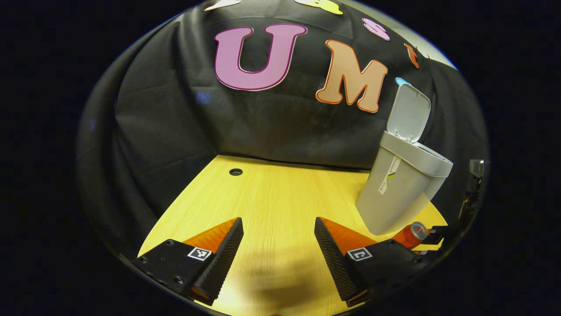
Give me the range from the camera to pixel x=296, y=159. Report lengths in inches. 22.9 in
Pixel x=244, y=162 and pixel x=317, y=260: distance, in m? 0.516 m
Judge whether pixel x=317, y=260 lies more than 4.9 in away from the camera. yes
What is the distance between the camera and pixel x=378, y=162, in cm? 31.8 cm
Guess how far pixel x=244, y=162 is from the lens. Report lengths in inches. 24.1 in
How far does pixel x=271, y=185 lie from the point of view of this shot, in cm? 48.0 cm
